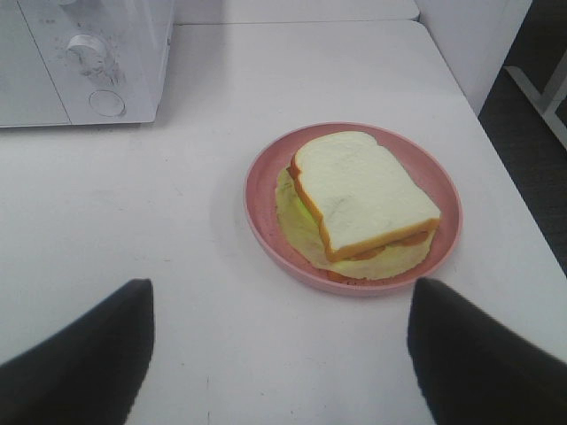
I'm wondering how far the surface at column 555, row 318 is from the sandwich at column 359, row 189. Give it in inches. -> Roughly 7.9 in in a straight line.
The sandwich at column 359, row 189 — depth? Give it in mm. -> It's 410 mm away.
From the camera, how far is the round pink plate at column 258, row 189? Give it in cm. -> Around 44.5 cm.
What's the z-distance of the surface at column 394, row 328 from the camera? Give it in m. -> I'd say 0.375 m.
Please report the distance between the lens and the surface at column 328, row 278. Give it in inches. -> About 15.3 in from the camera.
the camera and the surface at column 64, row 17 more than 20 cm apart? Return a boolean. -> true
